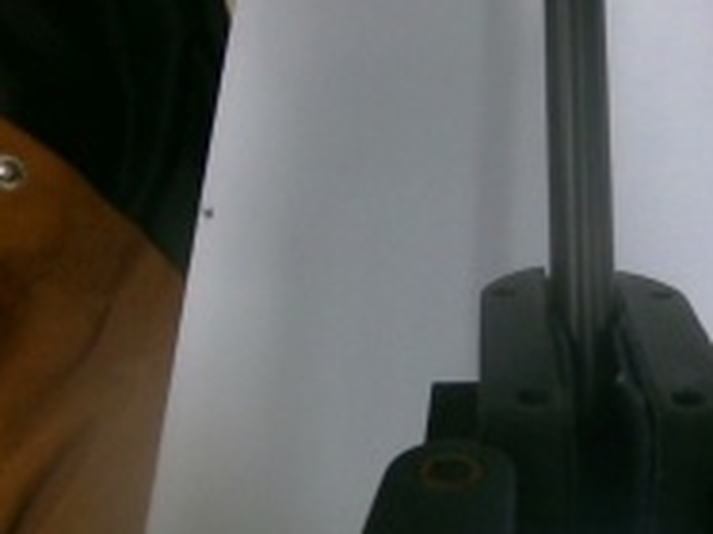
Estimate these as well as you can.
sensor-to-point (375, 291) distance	17.2 cm
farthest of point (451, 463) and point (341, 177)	point (341, 177)
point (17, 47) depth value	24.7 cm
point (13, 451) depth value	25.1 cm
